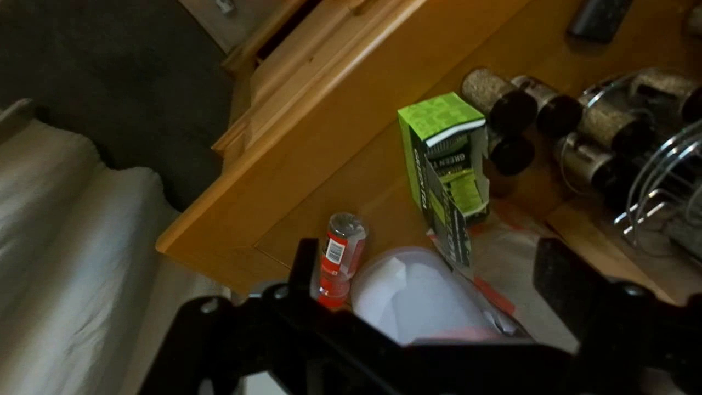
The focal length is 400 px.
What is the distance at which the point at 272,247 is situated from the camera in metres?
0.544

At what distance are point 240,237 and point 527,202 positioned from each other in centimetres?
40.4

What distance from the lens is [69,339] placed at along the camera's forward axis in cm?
79.8

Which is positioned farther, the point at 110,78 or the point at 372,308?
the point at 110,78

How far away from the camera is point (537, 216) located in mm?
602

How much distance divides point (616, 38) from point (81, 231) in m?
1.157

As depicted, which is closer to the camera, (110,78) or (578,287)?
(578,287)

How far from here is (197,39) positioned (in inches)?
45.11

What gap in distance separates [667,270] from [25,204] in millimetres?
1188

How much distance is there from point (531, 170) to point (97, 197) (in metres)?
1.109

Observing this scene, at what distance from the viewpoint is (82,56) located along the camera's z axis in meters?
1.121

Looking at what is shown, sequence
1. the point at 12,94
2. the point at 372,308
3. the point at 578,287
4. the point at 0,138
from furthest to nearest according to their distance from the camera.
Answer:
the point at 12,94, the point at 0,138, the point at 372,308, the point at 578,287

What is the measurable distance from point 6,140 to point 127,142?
0.958 feet

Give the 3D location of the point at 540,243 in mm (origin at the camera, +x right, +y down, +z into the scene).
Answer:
(75, 17, 162)

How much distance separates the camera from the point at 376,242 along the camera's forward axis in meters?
0.578

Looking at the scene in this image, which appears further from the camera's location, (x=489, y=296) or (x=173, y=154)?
(x=173, y=154)

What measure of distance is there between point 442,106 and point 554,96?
0.113m

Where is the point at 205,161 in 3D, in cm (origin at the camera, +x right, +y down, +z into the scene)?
(-49.2, -13.1, 134.3)

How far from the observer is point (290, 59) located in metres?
0.705

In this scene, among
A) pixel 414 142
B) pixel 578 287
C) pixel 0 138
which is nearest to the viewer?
pixel 578 287

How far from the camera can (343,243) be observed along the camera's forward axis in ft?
1.629

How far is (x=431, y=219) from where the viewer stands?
1.529ft

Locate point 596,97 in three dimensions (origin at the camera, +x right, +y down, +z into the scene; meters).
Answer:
(0.285, -0.120, 0.471)
